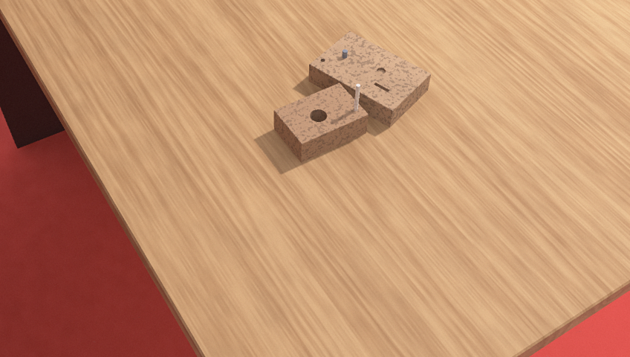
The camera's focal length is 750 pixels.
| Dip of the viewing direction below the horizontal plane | 50° |
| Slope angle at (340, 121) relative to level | 2° |
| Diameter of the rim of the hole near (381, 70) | 1cm |
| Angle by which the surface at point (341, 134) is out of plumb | 0° |
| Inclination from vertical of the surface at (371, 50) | 90° |
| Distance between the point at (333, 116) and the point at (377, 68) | 10cm |
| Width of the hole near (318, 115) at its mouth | 2cm |
